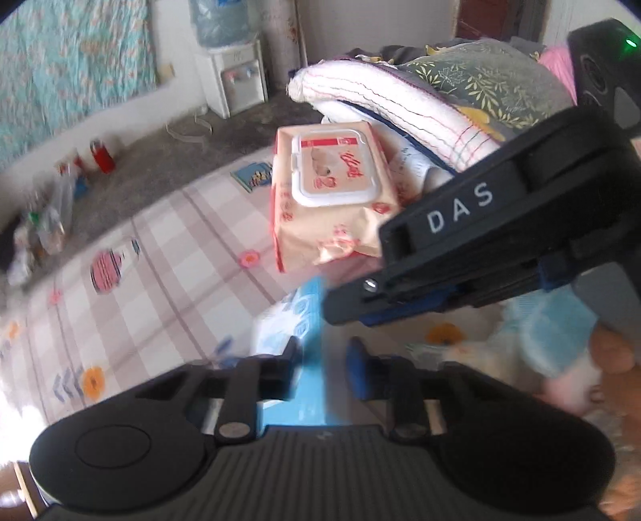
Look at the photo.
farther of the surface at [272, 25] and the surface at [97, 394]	surface at [272, 25]
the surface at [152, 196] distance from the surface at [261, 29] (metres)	1.06
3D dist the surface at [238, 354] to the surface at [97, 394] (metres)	0.16
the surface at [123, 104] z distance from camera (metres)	1.14
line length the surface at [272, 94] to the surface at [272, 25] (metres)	0.42
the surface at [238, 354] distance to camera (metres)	0.24
